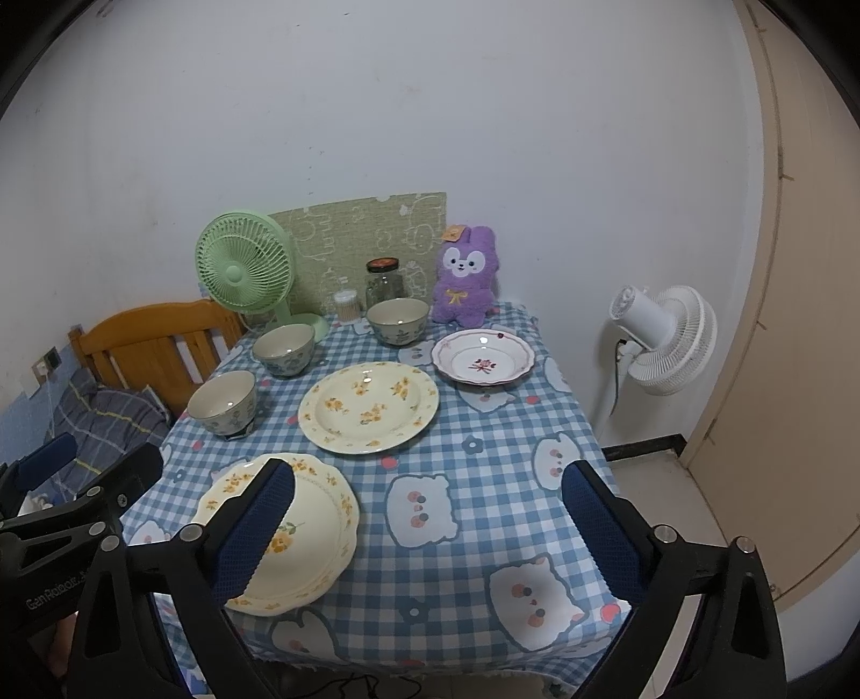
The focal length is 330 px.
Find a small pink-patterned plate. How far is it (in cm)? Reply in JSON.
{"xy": [479, 357], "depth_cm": 59.6}
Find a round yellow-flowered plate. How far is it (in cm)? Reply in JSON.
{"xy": [365, 408], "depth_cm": 49.9}
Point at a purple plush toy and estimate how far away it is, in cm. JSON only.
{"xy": [467, 265], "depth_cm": 66.2}
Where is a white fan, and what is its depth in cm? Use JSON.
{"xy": [673, 326], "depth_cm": 61.4}
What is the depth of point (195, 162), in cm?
54.8
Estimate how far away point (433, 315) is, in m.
0.727
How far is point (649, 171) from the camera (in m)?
0.590
